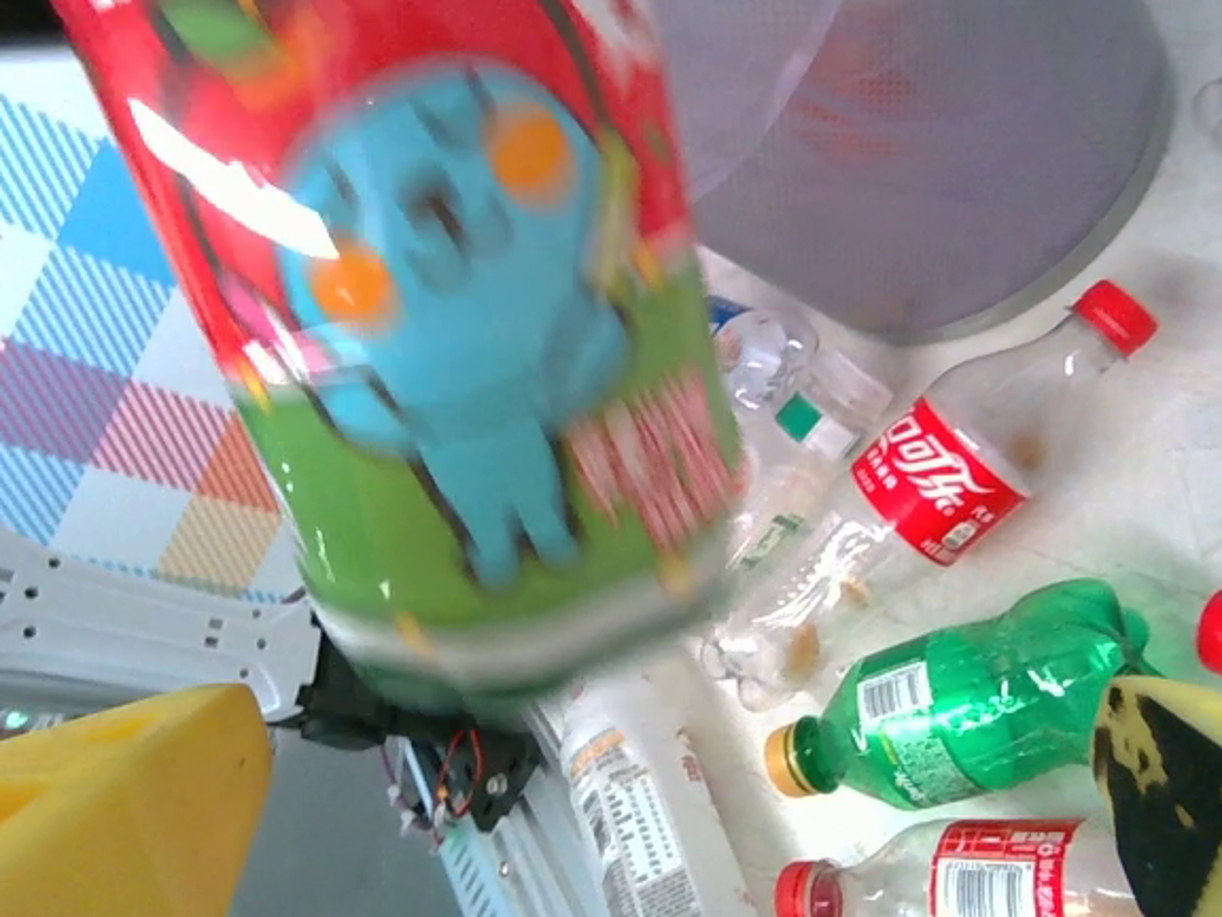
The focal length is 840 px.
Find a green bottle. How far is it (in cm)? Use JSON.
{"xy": [968, 710], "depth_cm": 29.3}
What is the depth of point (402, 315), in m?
0.078
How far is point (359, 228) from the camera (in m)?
0.075
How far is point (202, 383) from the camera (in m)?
0.731
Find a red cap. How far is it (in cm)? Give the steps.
Pixel: (1106, 306)
Edges: (1088, 289), (1146, 342)
Apparent size = √((1146 − 1088)² + (342 − 289)²) = 79 px
Real size ≈ 3.0 cm
Depth = focal length × real size ÷ apparent size = 840 × 3.0 ÷ 79 = 31.9 cm
